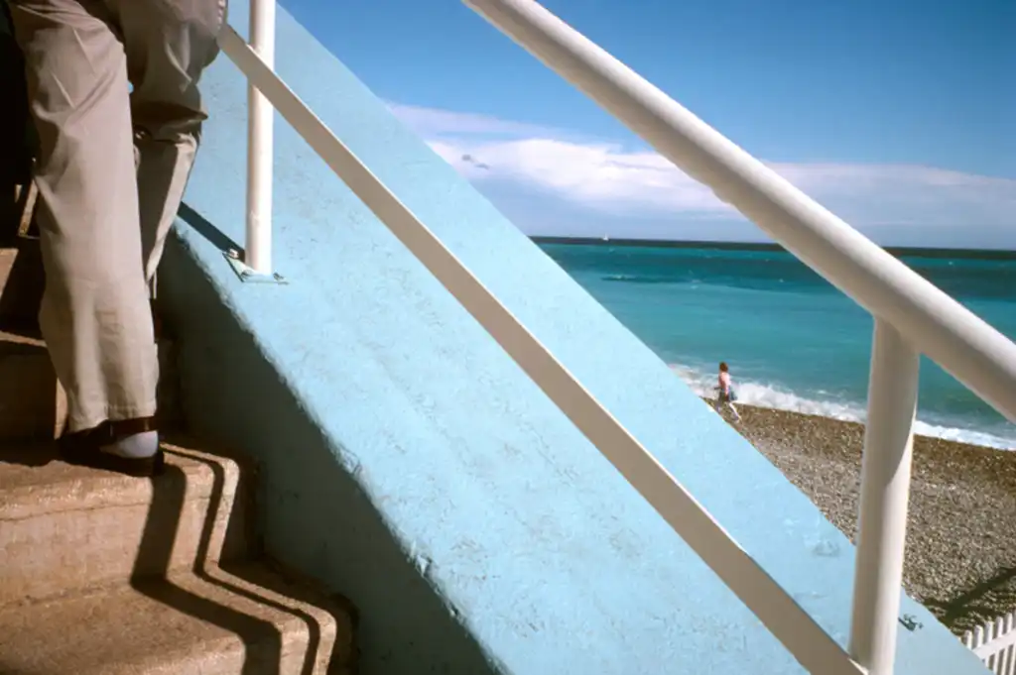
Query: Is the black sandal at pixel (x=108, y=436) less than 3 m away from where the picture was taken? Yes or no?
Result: yes
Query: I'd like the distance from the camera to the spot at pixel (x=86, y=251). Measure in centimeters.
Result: 177.5
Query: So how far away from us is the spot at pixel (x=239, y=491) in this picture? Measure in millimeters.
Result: 1958
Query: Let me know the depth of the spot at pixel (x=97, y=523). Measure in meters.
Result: 1.809
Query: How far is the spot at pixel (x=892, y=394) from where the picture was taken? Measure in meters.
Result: 1.263
